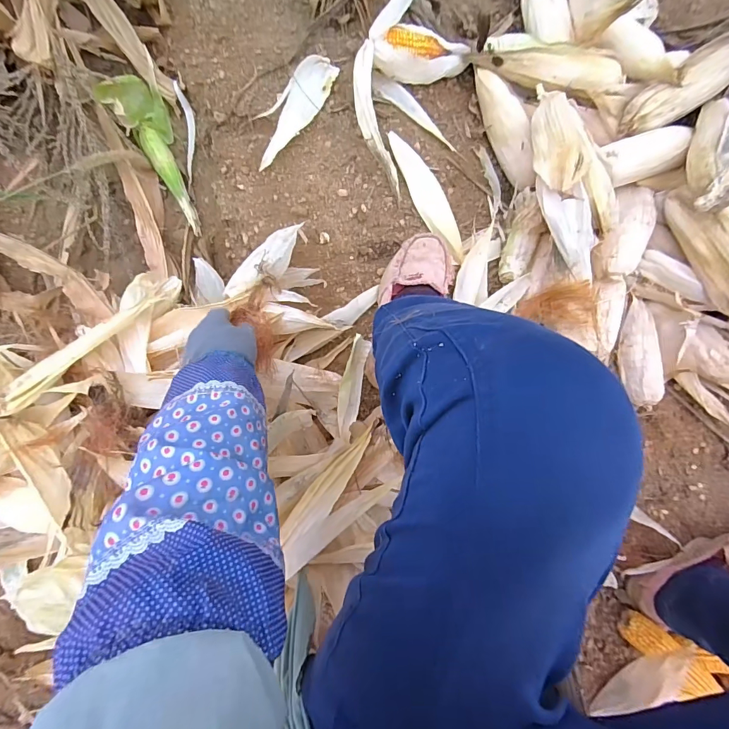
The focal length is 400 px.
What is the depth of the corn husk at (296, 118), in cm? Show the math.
Opposite edges: (340, 69), (260, 164)
Actual span ≈ 19.1 cm
Span in the image = √((340 − 260)² + (164 − 69)²) = 124 px
Depth = focal length × actual span / span in the image = 400 × 19.1 / 124 = 61.6 cm
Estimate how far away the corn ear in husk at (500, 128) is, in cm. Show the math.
Opposite edges: (481, 67), (529, 187)
Actual span ≈ 20.2 cm
Span in the image = √((529 − 481)² + (187 − 67)²) = 129 px
Depth = focal length × actual span / span in the image = 400 × 20.2 / 129 = 62.6 cm
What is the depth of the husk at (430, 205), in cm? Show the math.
Opposite edges: (393, 132), (459, 263)
Actual span ≈ 22.5 cm
Span in the image = √((459 − 393)² + (263 − 132)²) = 147 px
Depth = focal length × actual span / span in the image = 400 × 22.5 / 147 = 61.2 cm
